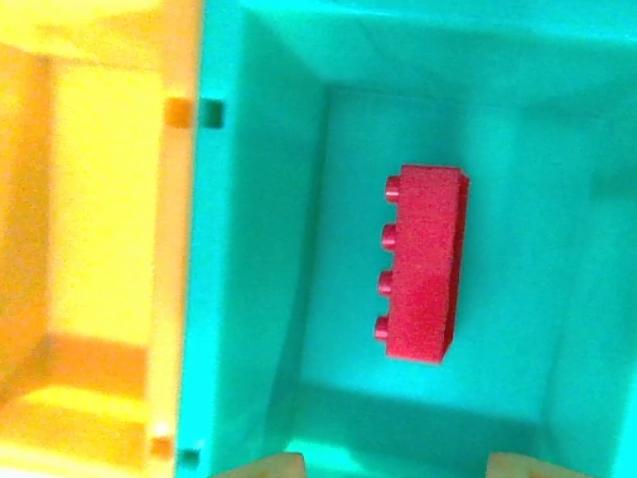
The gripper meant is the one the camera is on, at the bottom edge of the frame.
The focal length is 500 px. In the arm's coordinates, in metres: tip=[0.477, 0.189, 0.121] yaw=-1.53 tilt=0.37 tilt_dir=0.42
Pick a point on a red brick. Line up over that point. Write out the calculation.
Red brick: at (424, 268)
Spot straight below the gripper: (425, 372)
Error right in the picture ≈ -0.001 m
Error up in the picture ≈ 0.035 m
Picture right, in the arm's axes = (cos(yaw), sin(yaw)) = (cos(-1.53), sin(-1.53)) = (0.041, -0.999)
Picture up, in the arm's axes = (-sin(yaw), cos(yaw)) = (0.999, 0.041)
Move = error right · picture right + error up · picture up = -0.001 · (0.041, -0.999) + 0.035 · (0.999, 0.041) = (0.035, 0.002) m
Target = tip + move = (0.477, 0.189) + (0.035, 0.002) = (0.512, 0.191) m
Distance to move = √(0.035² + 0.002²) = 0.035 m
Already lined up (within 0.02 m)? 0.035 ≥ 0.02, so no
